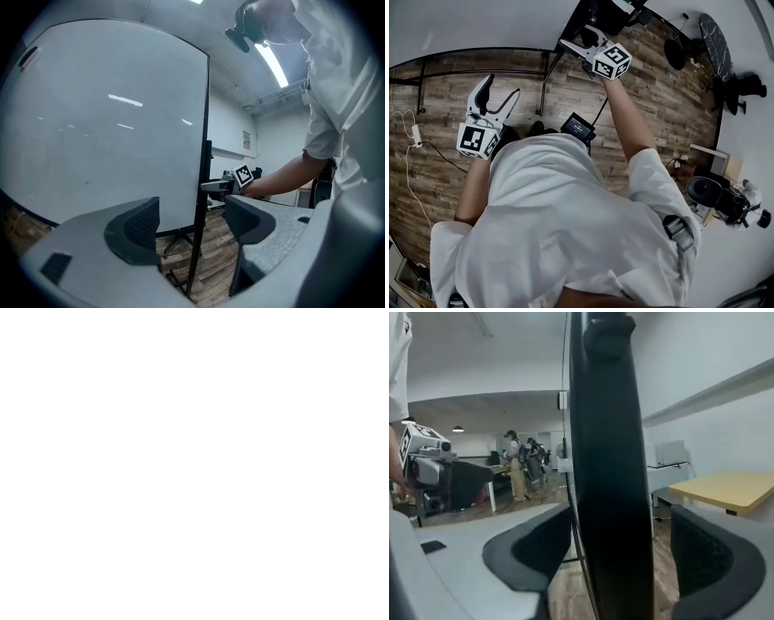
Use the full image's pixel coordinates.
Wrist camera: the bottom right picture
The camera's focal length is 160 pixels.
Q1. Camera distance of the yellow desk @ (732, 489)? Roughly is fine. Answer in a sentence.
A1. Along the camera's viewing axis, the yellow desk @ (732, 489) is 59 centimeters out.

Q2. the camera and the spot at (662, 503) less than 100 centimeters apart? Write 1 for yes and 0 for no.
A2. 0

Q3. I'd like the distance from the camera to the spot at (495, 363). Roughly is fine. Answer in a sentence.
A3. The spot at (495, 363) lies at roughly 246 centimeters from the camera.

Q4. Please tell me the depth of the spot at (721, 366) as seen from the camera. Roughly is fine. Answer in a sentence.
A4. Looking through the camera, the spot at (721, 366) is about 77 centimeters away.

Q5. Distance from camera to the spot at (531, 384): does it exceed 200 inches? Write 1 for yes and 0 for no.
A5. 0

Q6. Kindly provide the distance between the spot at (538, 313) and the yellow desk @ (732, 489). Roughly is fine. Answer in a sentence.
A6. The distance separating the spot at (538, 313) and the yellow desk @ (732, 489) is roughly 325 centimeters.

